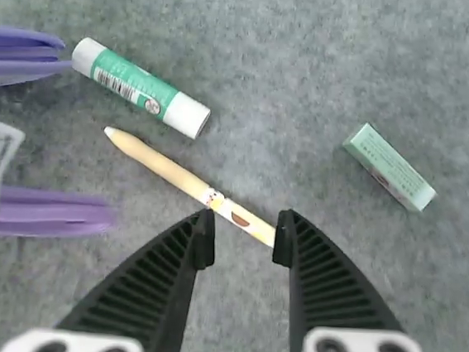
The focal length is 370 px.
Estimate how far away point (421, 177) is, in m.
0.234
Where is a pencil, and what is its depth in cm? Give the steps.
Position in the image: (184, 181)
Edge pixels: (185, 192), (196, 176)
Size in pixels = √((196 - 185)² + (192 - 176)²) = 19 px
True size ≈ 1.2 cm
Distance from the camera = focal length · true size / size in pixels = 370 · 1.2 / 19 = 23.4 cm
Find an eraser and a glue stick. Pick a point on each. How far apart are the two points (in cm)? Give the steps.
Eraser: at (386, 167), depth ≈ 22.9 cm
Glue stick: at (138, 87), depth ≈ 21.4 cm
Gap across the image ≈ 15.5 cm
Depth gap = 22.9 - 21.4 = 1.5 cm
Straight-line distance = √(gap across the image² + depth gap²) = √(15.5² + 1.5²) = 15.6 cm
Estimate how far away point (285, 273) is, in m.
0.226
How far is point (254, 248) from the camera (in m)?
0.227
